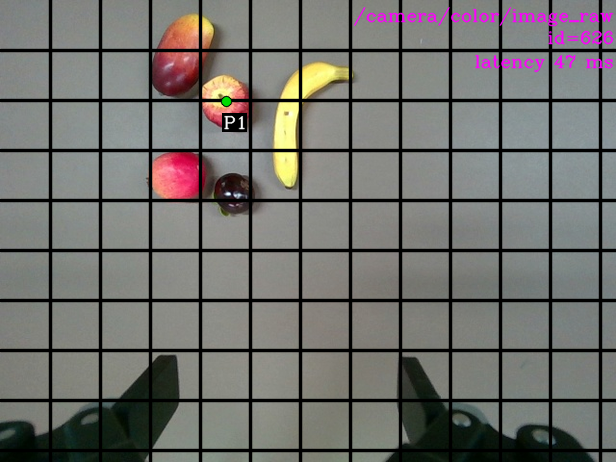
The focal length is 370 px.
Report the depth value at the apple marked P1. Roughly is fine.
51 cm
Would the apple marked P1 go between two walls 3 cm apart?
no
